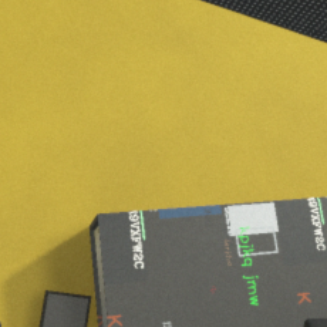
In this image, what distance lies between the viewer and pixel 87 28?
259 mm

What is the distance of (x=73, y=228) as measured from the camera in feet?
0.760

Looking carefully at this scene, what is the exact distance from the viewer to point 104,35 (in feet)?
0.855

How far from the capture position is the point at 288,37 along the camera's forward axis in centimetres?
28.6

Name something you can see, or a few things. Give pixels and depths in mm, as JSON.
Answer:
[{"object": "book", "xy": [246, 311], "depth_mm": 208}]

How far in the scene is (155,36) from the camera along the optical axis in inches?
10.52

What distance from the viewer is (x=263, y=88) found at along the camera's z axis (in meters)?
0.274

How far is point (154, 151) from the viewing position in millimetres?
251
